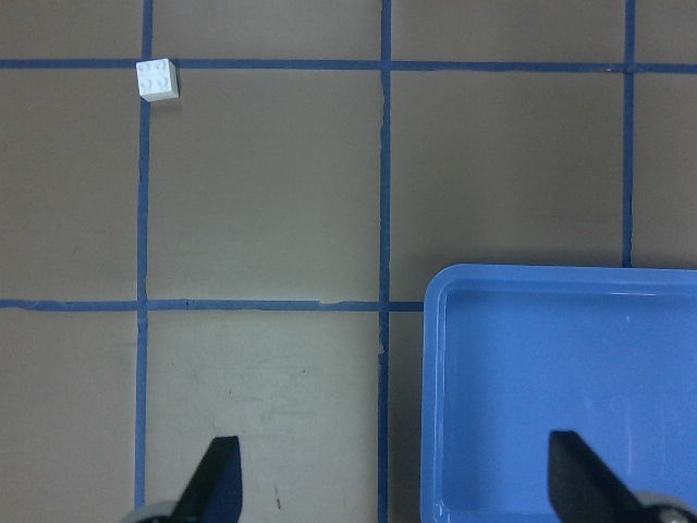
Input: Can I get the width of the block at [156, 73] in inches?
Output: 1.3
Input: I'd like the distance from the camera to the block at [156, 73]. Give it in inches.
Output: 18.8
